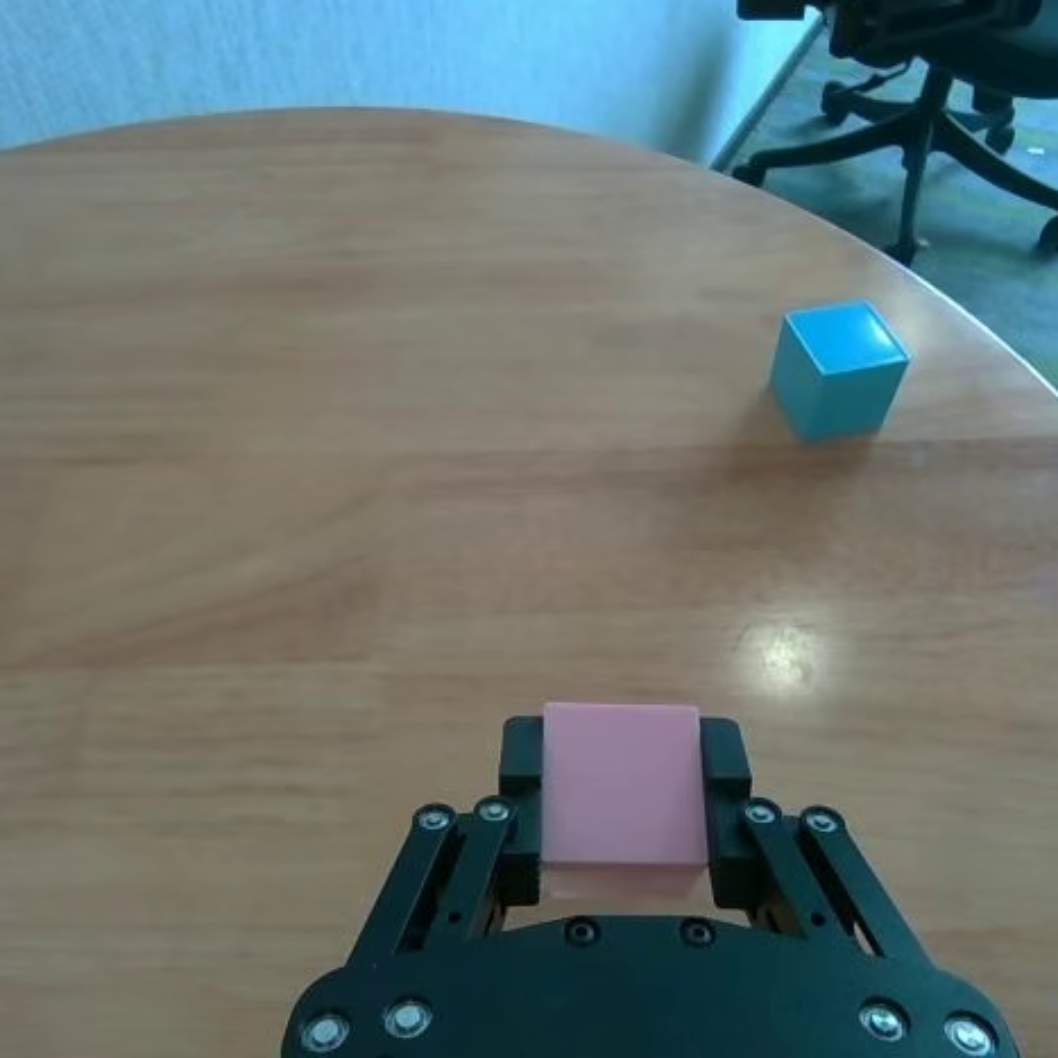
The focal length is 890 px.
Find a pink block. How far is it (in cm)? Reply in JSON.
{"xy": [624, 814], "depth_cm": 15.5}
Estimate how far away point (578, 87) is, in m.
1.079
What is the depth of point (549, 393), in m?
0.308
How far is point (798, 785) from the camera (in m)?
0.220
